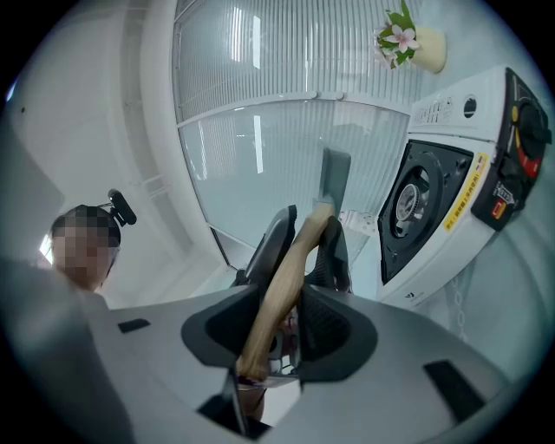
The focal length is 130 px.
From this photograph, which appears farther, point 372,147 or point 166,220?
point 166,220

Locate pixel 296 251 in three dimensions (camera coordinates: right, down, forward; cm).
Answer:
(1.3, 2.4, 10.3)

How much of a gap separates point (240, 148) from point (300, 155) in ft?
1.244

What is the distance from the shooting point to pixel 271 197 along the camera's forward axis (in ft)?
2.623

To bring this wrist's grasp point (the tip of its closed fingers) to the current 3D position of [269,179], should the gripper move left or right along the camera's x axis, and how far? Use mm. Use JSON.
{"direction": "left", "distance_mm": 54}

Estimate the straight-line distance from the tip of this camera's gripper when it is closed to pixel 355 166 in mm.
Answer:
570

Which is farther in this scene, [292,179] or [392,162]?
[292,179]

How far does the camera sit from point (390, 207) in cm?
24.6

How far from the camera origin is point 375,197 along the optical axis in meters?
0.501

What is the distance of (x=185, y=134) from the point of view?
0.878 metres

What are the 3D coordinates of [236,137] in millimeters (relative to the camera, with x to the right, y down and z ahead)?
(-257, -499, 675)

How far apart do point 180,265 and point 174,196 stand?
146.2cm

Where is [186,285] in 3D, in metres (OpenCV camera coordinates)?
(-1.662, 1.147, 1.917)

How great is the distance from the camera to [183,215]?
190.4cm

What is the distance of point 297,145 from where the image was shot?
549mm

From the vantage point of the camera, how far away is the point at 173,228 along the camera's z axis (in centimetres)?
206.2

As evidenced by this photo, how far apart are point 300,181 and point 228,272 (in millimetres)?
1990

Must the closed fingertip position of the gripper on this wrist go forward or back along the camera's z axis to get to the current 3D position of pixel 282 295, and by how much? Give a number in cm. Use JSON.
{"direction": "back", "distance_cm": 2.3}

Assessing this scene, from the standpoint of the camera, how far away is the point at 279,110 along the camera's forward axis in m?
0.488

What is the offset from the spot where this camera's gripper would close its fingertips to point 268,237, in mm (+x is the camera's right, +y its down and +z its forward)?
(-4, -39, 15)

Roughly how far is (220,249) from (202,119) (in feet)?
5.607

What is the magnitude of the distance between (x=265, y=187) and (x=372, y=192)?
1.880 ft

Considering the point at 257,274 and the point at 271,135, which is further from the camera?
the point at 271,135

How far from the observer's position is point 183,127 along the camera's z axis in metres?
0.834

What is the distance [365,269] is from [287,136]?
0.756 meters

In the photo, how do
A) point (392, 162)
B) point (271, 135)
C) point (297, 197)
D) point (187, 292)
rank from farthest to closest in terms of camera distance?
point (187, 292), point (297, 197), point (271, 135), point (392, 162)

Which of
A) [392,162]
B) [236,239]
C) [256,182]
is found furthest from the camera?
[236,239]
